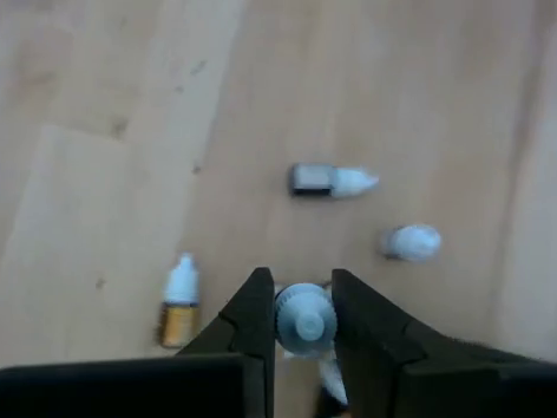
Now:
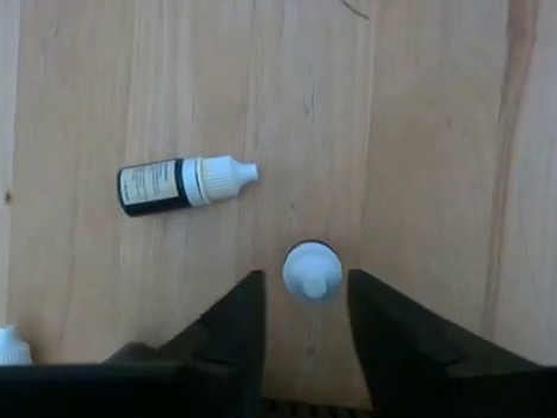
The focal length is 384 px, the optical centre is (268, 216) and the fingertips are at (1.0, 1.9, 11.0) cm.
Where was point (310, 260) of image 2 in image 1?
[420, 235]
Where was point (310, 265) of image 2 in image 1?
[420, 237]
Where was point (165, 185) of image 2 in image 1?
[322, 180]
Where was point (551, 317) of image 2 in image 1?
[525, 305]
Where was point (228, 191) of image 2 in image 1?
[357, 192]
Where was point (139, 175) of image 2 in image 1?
[308, 171]
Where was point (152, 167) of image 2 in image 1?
[317, 167]
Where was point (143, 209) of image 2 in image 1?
[303, 192]
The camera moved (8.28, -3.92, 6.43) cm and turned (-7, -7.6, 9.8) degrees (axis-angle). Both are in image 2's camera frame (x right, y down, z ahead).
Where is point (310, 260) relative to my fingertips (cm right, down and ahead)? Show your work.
In image 1: (420, 235)
Lens distortion: small
Without the rotation = (420, 235) rotated by (7, 7.6, -9.8) degrees = (480, 155)
Parallax in x = 480 - 310 = 170 px
Pixels from centre = 480 - 268 = 212 px
Depth = (focal length * move right - pixels from centre * move ahead) / parallax = (384 * 8.28 - 212 * 6.43) / 170 = (3179.52 - 1363.16) / 170 = 1816.36 / 170 = 10.7 cm
Right of the camera = (x - centre x) * depth / focal length = (310 - 268) * 10.7 / 384 = 1.2 cm
Down from the camera = (y - centre y) * depth / focal length = (260 - 216) * 10.7 / 384 = 1.2 cm
From the fingertips = (right, down, depth) - fingertips = (1.2, 1.2, 10.7) - (1.0, 1.9, 11.0) = (0.2, -0.7, -0.3) cm
Is that point where the fingertips would close? yes
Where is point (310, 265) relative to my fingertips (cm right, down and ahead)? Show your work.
In image 1: (420, 237)
Lens distortion: small
Without the rotation = (420, 237) rotated by (7, 7.6, -9.8) degrees = (481, 157)
Parallax in x = 481 - 310 = 171 px
Pixels from centre = 481 - 268 = 213 px
Depth = (focal length * move right - pixels from centre * move ahead) / parallax = (384 * 8.28 - 213 * 6.43) / 171 = (3179.52 - 1369.59) / 171 = 1809.93 / 171 = 10.6 cm
Right of the camera = (x - centre x) * depth / focal length = (310 - 268) * 10.6 / 384 = 1.2 cm
Down from the camera = (y - centre y) * depth / focal length = (265 - 216) * 10.6 / 384 = 1.4 cm
From the fingertips = (right, down, depth) - fingertips = (1.2, 1.4, 10.6) - (1.0, 1.9, 11.0) = (0.2, -0.5, -0.4) cm
Is that point where the fingertips would close? yes
